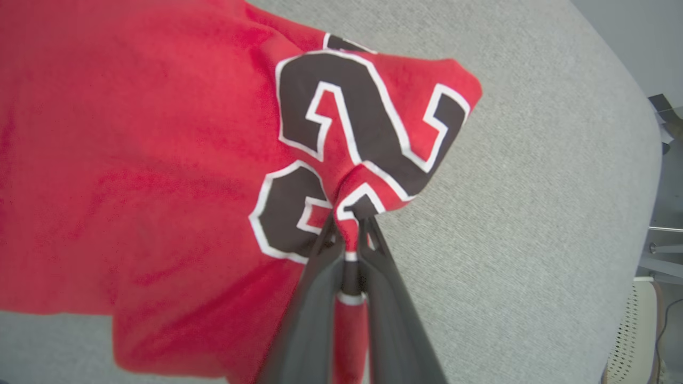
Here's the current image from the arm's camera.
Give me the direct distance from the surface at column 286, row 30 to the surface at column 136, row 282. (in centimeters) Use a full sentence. From the surface at column 286, row 30 to the surface at column 136, row 282 it is 13.9 centimeters.
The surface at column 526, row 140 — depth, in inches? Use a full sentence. The surface at column 526, row 140 appears at a camera distance of 7.9 inches.
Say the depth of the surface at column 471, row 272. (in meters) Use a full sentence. The range from the camera to the surface at column 471, row 272 is 0.181 meters.
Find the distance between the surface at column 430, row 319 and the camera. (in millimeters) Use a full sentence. The surface at column 430, row 319 is at a depth of 173 millimeters.
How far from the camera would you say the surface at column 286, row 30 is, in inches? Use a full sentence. Looking through the camera, the surface at column 286, row 30 is about 5.1 inches away.
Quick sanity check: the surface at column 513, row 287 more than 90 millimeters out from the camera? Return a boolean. true
